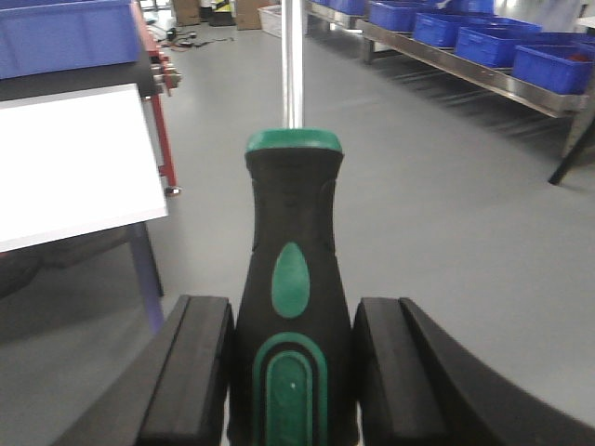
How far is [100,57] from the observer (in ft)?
4.245

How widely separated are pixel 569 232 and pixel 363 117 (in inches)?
55.43

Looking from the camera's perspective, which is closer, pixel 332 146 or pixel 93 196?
pixel 332 146

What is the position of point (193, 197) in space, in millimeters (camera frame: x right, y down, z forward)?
(-490, -48, 2180)

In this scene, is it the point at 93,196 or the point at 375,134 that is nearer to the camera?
the point at 93,196

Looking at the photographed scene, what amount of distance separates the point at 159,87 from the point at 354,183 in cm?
113.9

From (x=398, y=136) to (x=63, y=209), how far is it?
7.074 ft

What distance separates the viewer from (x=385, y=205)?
2061 millimetres

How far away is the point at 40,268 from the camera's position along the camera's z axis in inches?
68.89

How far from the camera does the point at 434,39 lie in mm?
2924

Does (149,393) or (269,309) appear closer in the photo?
(149,393)

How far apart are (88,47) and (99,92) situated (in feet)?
0.439

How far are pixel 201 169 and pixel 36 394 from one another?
1.341 m

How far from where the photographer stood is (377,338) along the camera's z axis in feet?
0.302

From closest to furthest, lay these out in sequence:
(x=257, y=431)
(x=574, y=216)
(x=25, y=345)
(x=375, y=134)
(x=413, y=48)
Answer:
(x=257, y=431) → (x=25, y=345) → (x=574, y=216) → (x=375, y=134) → (x=413, y=48)

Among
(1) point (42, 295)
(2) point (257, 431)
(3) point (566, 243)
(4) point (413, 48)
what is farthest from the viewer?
(4) point (413, 48)

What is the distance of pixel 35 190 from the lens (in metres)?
0.835

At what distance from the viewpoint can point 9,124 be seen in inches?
42.69

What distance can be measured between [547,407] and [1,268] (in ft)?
6.338

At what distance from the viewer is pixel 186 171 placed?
7.863 feet

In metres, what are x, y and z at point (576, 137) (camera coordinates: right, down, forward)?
(1.343, -0.334, 2.224)

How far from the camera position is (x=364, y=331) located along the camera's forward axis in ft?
0.316

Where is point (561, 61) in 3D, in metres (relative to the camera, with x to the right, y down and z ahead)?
(1.194, -0.661, 2.094)
